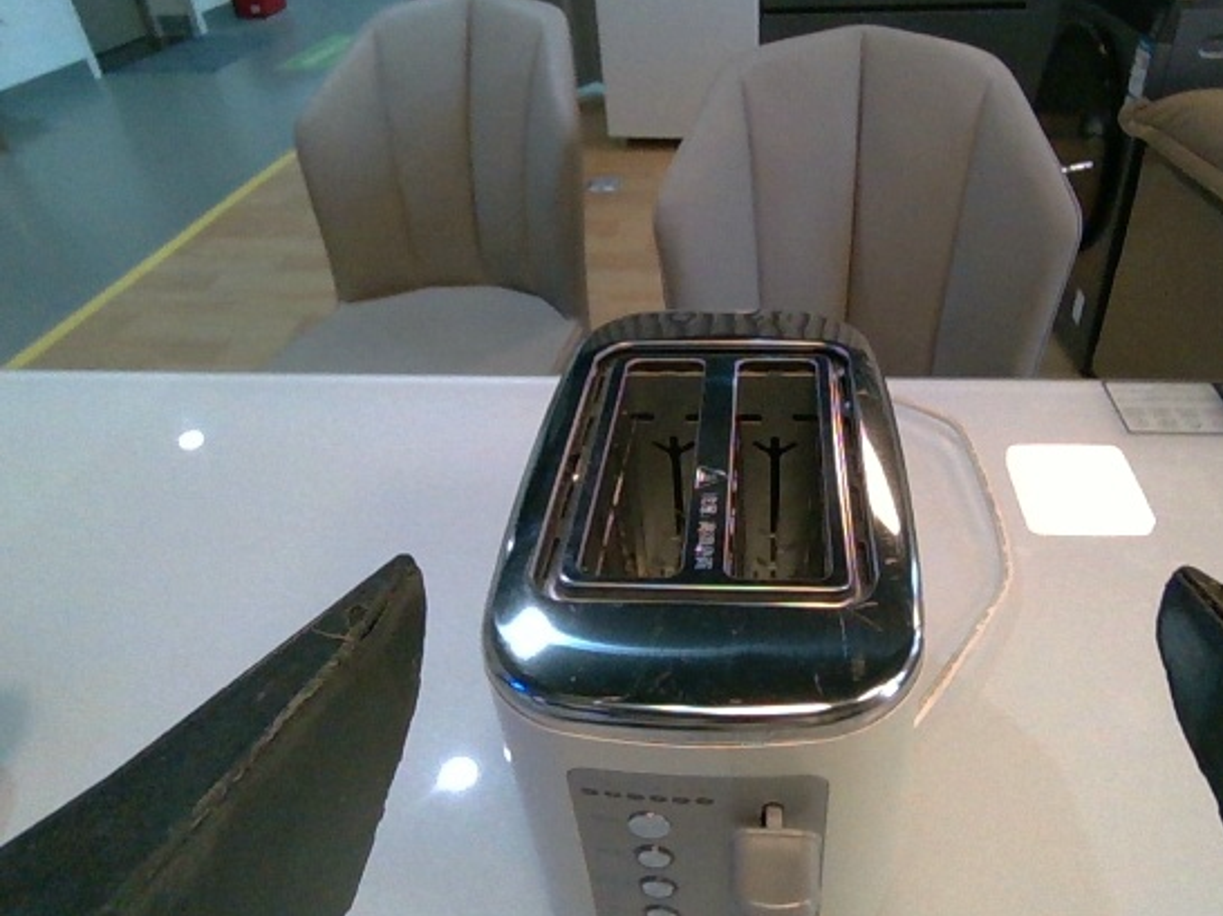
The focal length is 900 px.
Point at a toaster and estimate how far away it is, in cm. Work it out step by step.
Pixel: (704, 612)
Endpoints: (484, 617), (919, 617)
Apparent span = 919 - 484 = 435 px
True span ~ 14.6 cm
Depth = focal length * true span / apparent span = 900 * 14.6 / 435 = 30.2 cm
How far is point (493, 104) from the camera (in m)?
1.366
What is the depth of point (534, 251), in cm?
146.0
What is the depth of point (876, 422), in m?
0.390
